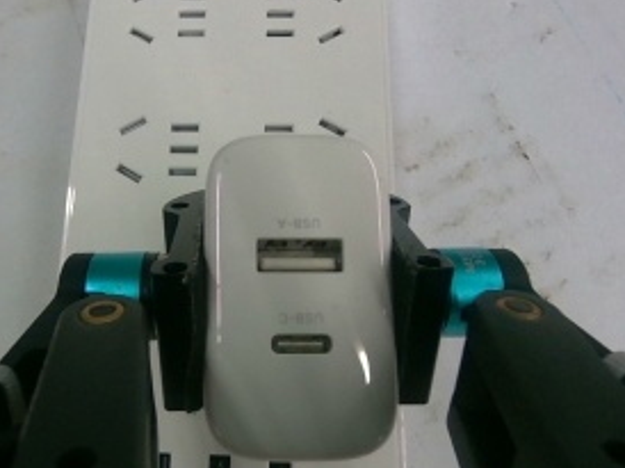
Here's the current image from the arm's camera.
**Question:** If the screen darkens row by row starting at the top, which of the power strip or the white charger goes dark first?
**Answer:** the power strip

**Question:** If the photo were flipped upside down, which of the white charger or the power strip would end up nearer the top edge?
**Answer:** the white charger

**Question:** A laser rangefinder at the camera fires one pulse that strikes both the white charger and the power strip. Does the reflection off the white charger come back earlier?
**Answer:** yes

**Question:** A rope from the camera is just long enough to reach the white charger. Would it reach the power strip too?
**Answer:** no

